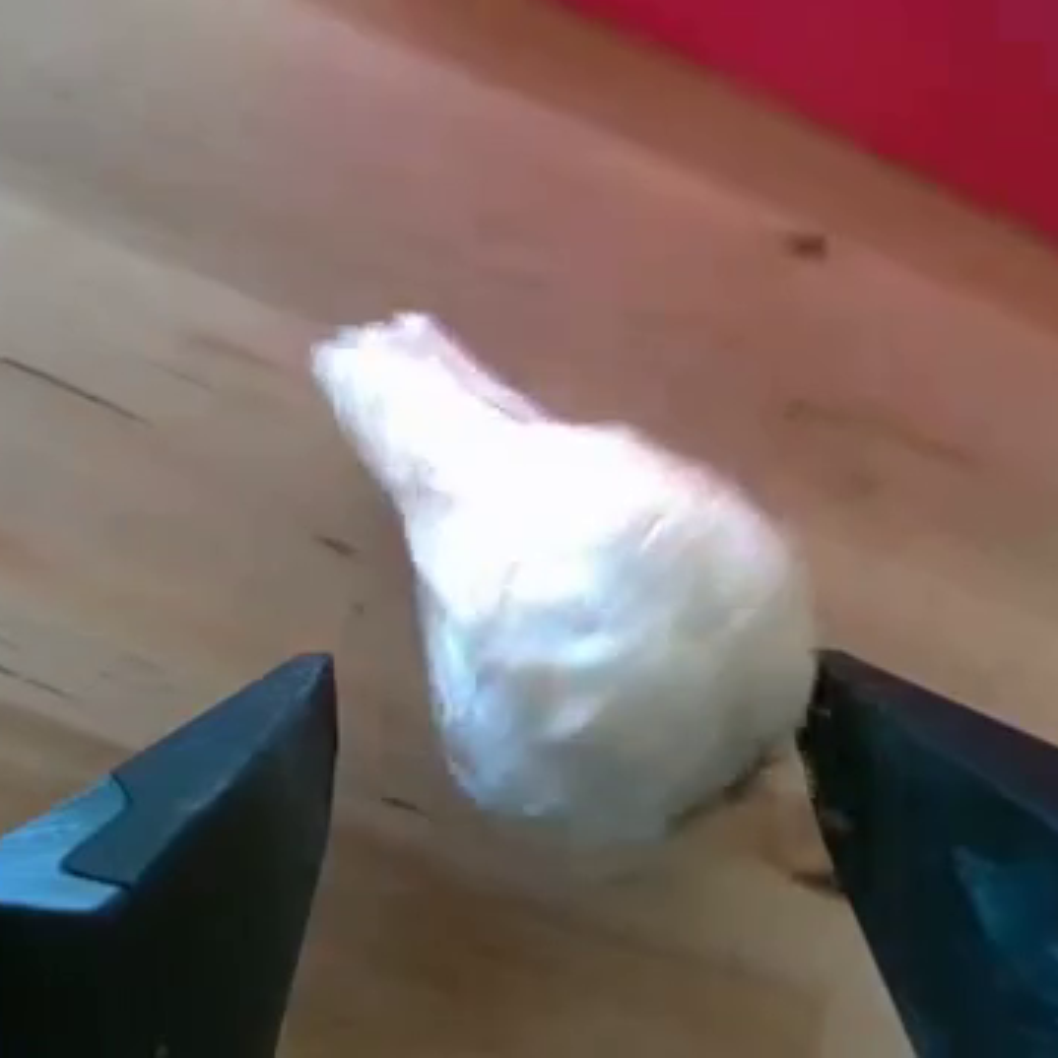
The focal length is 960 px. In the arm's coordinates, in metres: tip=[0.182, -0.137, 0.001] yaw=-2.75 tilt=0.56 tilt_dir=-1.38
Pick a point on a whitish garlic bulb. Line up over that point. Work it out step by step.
Whitish garlic bulb: pixel (595, 630)
Going straight down, the gripper lands at: (587, 689)
Gap right in the image ≈ -0.003 m
Gap up in the image ≈ 0.005 m
Image right, in the arm's axes = (cos(yaw), sin(yaw)) = (cos(-2.75), sin(-2.75)) = (-0.924, -0.382)
Image up, in the arm's axes = (-sin(yaw), cos(yaw)) = (0.382, -0.924)
Move = gap right × image right + gap up × image up = -0.003 × (-0.924, -0.382) + 0.005 × (0.382, -0.924) = (0.005, -0.003) m
New position = tip + move = (0.182, -0.137) + (0.005, -0.003) = (0.187, -0.140) m
Distance to move = √(0.005² + (-0.003)²) = 0.006 m
Lined up already (within 0.02 m)? 0.006 < 0.02, so yes
